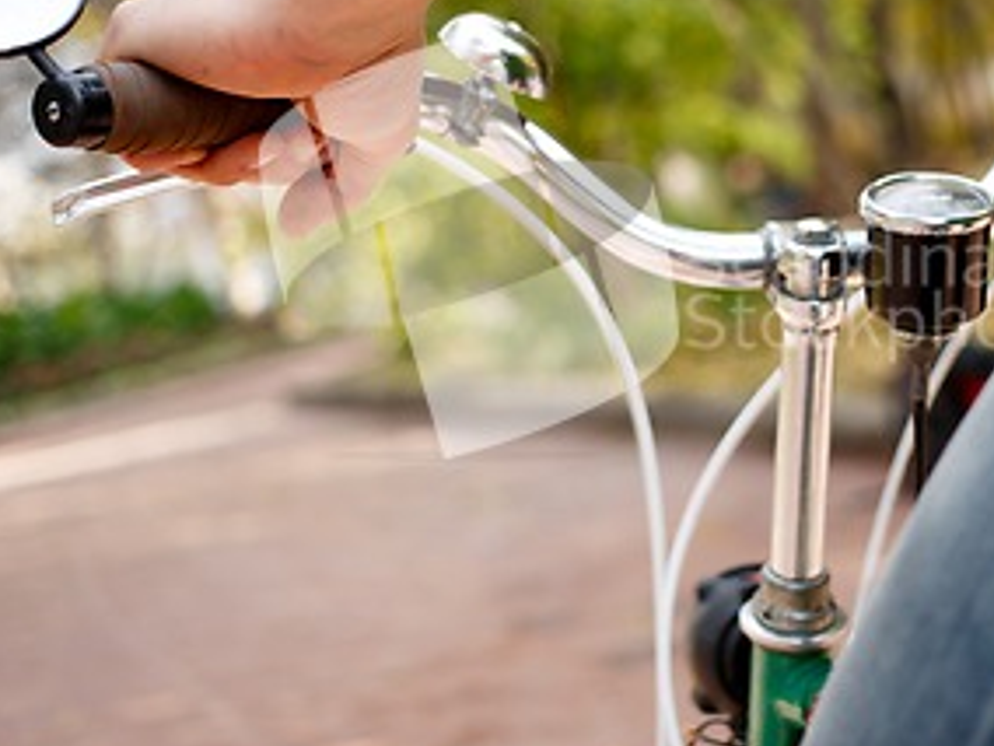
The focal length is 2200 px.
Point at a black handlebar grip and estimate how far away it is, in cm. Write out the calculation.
Location: (145, 110)
Edges: (33, 106), (278, 117)
Size in pixels = √((278 - 33)² + (117 - 106)²) = 245 px
Real size ≈ 9.0 cm
Distance = focal length × real size / size in pixels = 2200 × 9.0 / 245 = 80.8 cm
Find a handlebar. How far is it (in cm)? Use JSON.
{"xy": [670, 246], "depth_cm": 90.1}
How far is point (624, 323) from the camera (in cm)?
97.0
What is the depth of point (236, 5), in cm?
77.0
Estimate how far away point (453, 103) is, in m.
0.89
